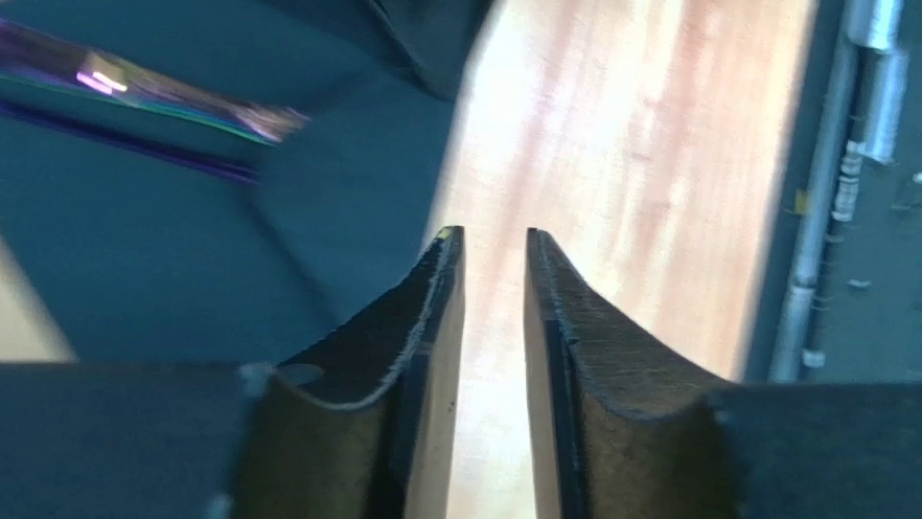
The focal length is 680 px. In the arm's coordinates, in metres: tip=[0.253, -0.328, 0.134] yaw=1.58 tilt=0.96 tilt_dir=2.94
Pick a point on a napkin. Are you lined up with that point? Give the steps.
Napkin: at (134, 235)
Spot straight below the gripper: (404, 226)
Offset right in the picture: about -0.097 m
Offset up in the picture: about -0.003 m
Picture right, in the arm's axes = (cos(yaw), sin(yaw)) = (cos(1.58), sin(1.58)) = (-0.009, 1.000)
Picture up, in the arm's axes = (-sin(yaw), cos(yaw)) = (-1.000, -0.009)
Move = offset right * picture right + offset up * picture up = -0.097 * (-0.009, 1.000) + (-0.003) * (-1.000, -0.009) = (0.004, -0.097) m
Goal = tip + move = (0.253, -0.328) + (0.004, -0.097) = (0.257, -0.425) m
Length of the move = sqrt(0.004^2 + (-0.097)^2) = 0.097 m
Lined up (within 0.02 m)? 0.097 >= 0.02, so no
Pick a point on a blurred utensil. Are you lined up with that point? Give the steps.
Blurred utensil: at (54, 77)
Spot straight below the gripper: (404, 226)
Offset right in the picture: about -0.124 m
Offset up in the picture: about 0.051 m
Picture right, in the arm's axes = (cos(yaw), sin(yaw)) = (cos(1.58), sin(1.58)) = (-0.009, 1.000)
Picture up, in the arm's axes = (-sin(yaw), cos(yaw)) = (-1.000, -0.009)
Move = offset right * picture right + offset up * picture up = -0.124 * (-0.009, 1.000) + 0.051 * (-1.000, -0.009) = (-0.050, -0.124) m
Goal = tip + move = (0.253, -0.328) + (-0.050, -0.124) = (0.203, -0.452) m
Length of the move = sqrt((-0.050)^2 + (-0.124)^2) = 0.134 m
Lined up (within 0.02 m)? 0.134 >= 0.02, so no
